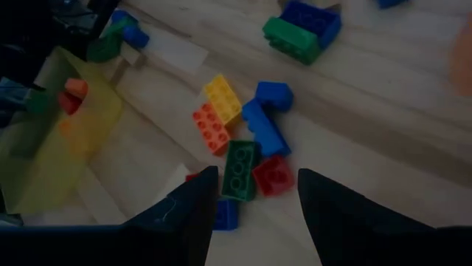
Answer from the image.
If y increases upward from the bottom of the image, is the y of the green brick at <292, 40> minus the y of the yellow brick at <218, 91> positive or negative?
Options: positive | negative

positive

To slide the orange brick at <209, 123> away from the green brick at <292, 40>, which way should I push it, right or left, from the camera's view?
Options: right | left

left

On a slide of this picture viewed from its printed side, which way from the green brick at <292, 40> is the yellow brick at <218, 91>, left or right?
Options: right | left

left

